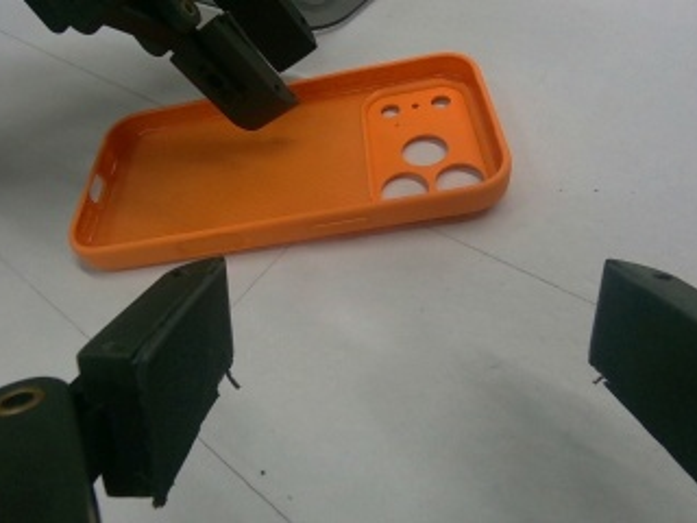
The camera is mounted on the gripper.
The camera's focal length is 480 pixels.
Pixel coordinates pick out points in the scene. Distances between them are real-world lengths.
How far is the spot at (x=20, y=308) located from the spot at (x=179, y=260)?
5.8 centimetres

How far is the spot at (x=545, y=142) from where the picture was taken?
17.0 centimetres

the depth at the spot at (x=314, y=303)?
14.9 centimetres

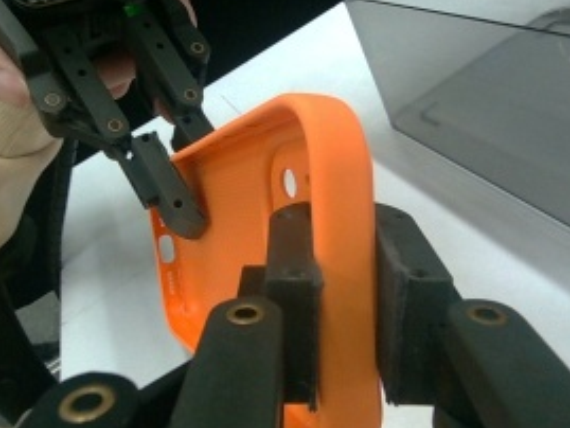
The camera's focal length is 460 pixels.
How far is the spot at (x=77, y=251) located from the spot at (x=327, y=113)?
36.4 centimetres

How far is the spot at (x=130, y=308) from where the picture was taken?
30.7 centimetres

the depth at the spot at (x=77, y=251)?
39.0 centimetres

